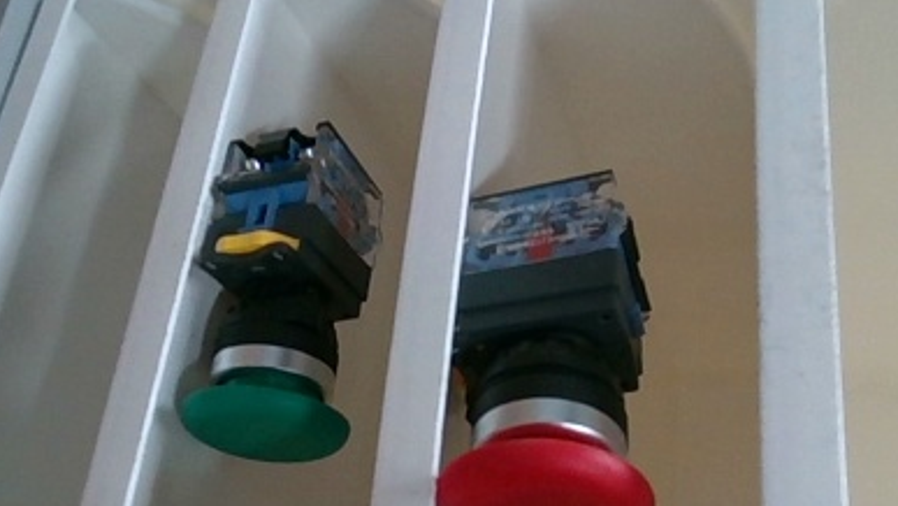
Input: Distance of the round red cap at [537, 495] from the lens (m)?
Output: 0.15 m
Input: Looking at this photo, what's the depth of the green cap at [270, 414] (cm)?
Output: 19 cm
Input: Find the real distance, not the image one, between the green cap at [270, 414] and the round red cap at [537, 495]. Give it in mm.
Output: 69 mm
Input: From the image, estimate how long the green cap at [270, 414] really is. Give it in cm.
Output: 3 cm
